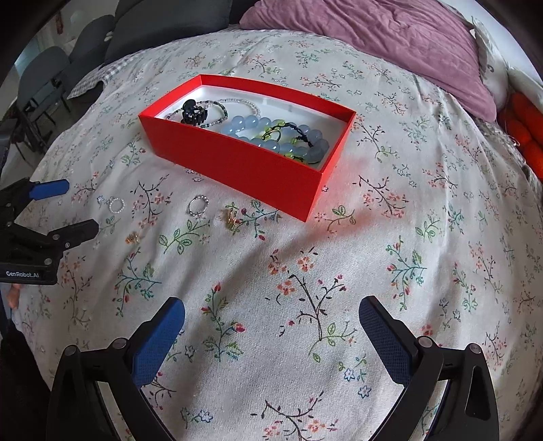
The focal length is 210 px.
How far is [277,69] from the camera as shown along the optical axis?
0.253m

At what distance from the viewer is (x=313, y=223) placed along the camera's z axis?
16.0cm

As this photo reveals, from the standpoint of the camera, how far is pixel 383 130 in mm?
209

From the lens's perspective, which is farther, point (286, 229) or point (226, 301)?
point (286, 229)

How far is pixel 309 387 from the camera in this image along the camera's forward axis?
4.16 inches

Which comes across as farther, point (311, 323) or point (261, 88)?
point (261, 88)

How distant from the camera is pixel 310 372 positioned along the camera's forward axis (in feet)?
0.364

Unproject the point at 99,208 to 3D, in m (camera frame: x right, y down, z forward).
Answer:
(-0.180, -0.031, 0.162)

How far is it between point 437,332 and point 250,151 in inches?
7.76

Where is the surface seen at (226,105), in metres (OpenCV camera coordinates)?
(-0.045, -0.132, 0.174)

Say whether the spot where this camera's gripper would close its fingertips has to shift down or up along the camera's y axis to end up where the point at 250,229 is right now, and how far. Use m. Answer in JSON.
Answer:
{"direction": "up", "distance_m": 0.043}

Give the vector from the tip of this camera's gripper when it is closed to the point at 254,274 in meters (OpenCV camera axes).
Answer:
(-0.013, -0.012, 0.011)

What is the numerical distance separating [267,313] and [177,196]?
122 mm

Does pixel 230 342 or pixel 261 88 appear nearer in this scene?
pixel 230 342

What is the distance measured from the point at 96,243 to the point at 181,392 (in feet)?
0.501

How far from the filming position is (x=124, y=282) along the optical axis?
135mm

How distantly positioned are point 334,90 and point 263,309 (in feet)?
0.982

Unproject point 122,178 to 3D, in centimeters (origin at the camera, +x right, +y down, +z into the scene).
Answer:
(-16.3, -6.5, 17.6)

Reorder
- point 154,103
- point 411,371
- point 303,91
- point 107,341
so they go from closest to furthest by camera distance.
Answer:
point 411,371, point 107,341, point 154,103, point 303,91

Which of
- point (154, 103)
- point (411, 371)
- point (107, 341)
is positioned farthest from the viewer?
point (154, 103)

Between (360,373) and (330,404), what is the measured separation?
30 millimetres

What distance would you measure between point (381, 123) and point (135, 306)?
327mm

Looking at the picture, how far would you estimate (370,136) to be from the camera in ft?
0.672

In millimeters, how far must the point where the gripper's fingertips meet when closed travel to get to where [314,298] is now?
28

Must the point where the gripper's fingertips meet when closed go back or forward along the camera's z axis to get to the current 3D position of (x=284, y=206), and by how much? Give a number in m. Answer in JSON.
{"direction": "forward", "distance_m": 0.029}

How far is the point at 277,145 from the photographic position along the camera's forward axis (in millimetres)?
134

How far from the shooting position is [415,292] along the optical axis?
134mm
